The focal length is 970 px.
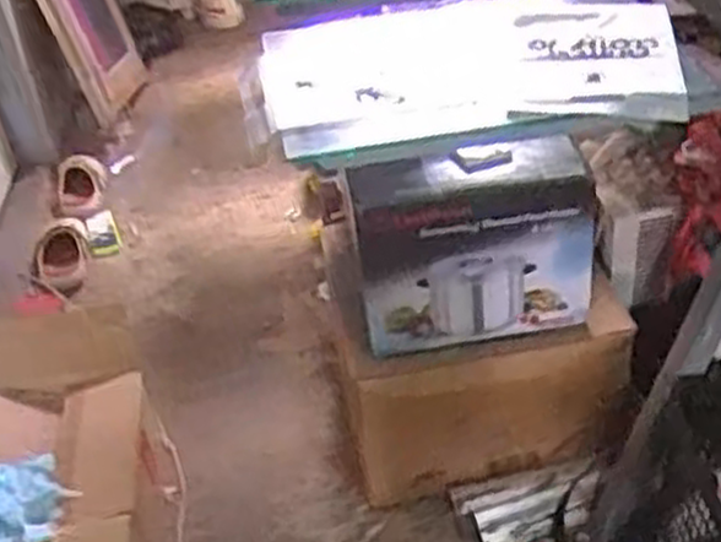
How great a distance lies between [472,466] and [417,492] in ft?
0.386

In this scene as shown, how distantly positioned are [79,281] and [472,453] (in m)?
1.162

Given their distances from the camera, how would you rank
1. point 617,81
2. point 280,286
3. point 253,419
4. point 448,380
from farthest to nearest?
1. point 280,286
2. point 253,419
3. point 448,380
4. point 617,81

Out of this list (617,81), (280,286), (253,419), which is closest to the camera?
(617,81)

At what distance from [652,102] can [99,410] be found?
47.78 inches

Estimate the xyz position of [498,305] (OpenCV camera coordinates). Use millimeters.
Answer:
(246, 62, 1715)

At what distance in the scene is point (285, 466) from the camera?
2027mm

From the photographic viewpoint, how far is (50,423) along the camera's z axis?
6.340 ft

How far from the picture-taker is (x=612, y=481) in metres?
1.731

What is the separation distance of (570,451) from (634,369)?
205mm

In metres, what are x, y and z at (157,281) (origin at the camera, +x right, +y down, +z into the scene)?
(-0.508, 0.032, 2.578)

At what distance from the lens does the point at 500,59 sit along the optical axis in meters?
1.491

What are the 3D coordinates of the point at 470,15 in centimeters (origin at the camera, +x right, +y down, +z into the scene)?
(17.9, -40.7, 158.0)

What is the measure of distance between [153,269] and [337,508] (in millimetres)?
979

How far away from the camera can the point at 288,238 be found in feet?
8.625

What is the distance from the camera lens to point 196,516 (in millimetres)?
1900

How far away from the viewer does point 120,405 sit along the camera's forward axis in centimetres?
195.5

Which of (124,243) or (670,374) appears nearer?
(670,374)

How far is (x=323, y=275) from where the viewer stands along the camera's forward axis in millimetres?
2354

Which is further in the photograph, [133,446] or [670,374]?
[133,446]

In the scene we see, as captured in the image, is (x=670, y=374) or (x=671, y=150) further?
(x=671, y=150)

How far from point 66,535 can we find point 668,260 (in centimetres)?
122.2

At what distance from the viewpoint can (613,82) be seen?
137.2 centimetres
